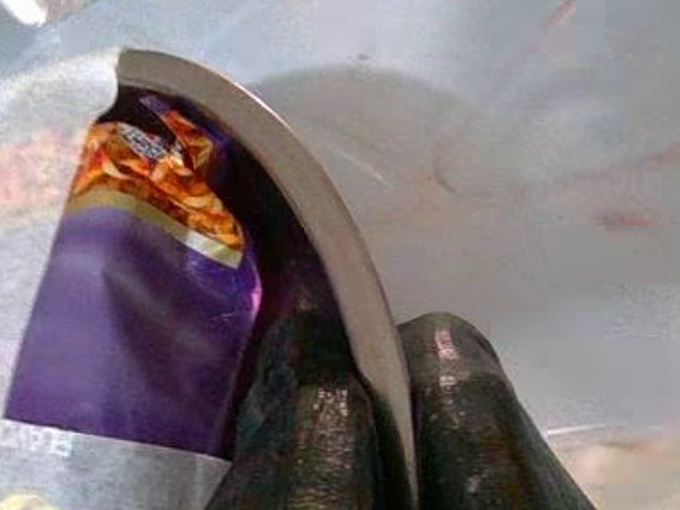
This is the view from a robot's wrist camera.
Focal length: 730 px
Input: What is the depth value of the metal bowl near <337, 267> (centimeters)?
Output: About 9.2 centimeters.
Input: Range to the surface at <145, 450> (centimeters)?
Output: About 9.6 centimeters.
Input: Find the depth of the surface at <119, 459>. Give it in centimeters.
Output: About 9.4 centimeters.
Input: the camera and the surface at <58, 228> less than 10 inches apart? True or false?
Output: True.
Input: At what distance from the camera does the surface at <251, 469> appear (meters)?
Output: About 0.065 meters.
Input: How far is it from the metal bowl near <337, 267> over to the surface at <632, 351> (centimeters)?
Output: About 5.0 centimeters.
